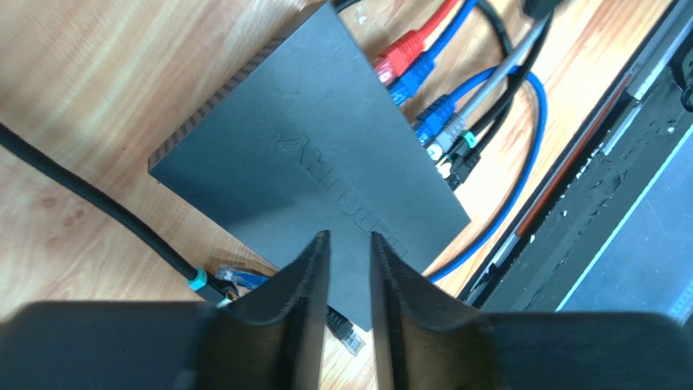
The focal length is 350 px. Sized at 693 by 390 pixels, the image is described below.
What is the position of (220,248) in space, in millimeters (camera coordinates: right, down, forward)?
(-71, 28, 191)

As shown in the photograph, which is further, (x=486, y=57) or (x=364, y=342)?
(x=364, y=342)

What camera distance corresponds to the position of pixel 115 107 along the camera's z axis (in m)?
0.15

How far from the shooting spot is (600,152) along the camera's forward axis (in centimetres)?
32.3

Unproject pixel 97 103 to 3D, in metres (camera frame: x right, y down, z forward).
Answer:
(-0.105, -0.039, 0.144)

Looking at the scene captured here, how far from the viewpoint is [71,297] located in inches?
6.52

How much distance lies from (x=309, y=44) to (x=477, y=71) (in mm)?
132

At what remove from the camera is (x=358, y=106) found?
164 millimetres

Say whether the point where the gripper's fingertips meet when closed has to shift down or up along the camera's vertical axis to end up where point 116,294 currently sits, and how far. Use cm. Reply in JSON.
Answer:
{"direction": "down", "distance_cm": 2.9}

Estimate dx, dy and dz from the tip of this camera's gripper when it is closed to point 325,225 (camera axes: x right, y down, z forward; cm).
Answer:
(-1.2, -0.5, 3.0)

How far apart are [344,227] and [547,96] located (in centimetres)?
19.7

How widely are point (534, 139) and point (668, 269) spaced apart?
0.42 metres

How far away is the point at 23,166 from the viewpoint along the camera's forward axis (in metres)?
0.14

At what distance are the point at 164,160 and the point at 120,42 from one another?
54mm

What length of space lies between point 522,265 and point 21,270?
1.172 feet

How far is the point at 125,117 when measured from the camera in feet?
0.49

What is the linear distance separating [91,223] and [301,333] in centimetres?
14.2

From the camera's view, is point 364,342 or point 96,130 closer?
point 96,130

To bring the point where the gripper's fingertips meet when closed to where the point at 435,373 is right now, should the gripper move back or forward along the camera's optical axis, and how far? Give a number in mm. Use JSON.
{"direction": "back", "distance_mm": 99}

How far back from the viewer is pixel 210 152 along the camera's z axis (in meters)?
0.14

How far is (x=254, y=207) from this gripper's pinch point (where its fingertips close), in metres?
0.05

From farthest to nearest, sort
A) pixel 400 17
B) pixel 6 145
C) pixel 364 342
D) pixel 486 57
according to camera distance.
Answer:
pixel 364 342, pixel 486 57, pixel 400 17, pixel 6 145

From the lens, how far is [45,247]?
6.06 inches

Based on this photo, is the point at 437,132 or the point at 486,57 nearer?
the point at 437,132

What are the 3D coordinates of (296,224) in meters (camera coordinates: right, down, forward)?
(-0.027, 0.013, 0.171)

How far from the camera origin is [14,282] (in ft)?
0.50

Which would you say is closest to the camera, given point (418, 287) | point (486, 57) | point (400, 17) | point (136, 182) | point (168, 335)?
point (168, 335)
